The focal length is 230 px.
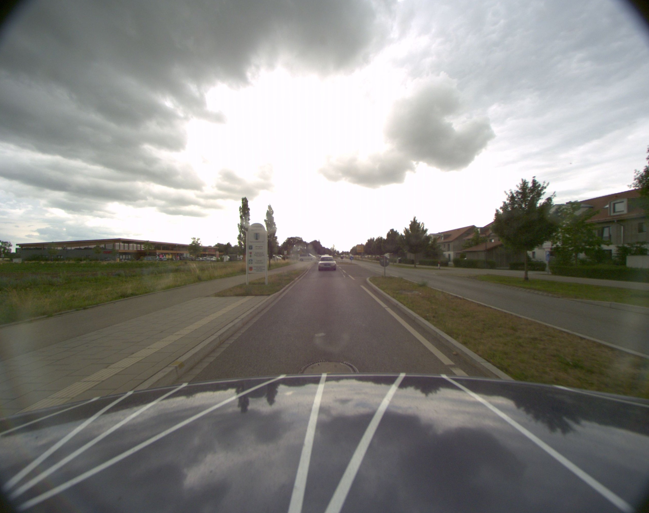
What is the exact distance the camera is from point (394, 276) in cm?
1620

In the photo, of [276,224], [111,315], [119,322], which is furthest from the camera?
[276,224]

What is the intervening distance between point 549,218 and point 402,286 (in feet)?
32.3

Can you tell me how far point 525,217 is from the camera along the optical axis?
1336 centimetres

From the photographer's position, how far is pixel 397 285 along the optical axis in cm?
1115

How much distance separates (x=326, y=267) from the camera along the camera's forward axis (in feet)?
75.3

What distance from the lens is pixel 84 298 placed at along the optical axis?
9.77m

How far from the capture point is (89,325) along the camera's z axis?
18.0 feet

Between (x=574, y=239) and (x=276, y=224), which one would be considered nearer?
(x=574, y=239)

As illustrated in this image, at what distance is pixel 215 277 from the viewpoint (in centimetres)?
1553

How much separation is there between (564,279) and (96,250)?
308ft

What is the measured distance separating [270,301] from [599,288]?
600 inches

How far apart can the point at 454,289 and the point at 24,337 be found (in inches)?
520

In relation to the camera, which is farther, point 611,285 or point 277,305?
point 611,285

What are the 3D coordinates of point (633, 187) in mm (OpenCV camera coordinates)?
(11288, -2531, 8476)

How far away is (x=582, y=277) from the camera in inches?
630

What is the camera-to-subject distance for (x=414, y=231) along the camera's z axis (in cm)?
3296

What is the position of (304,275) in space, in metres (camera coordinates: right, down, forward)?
(-1.64, 1.51, 18.68)

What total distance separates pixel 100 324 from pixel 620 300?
56.8ft

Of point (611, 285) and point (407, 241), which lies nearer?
point (611, 285)

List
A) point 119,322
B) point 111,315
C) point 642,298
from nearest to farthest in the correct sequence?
point 119,322 → point 111,315 → point 642,298

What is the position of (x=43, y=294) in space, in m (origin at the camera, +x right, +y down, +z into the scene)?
(-14.01, 1.90, 11.56)

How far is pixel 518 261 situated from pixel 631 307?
2185 cm
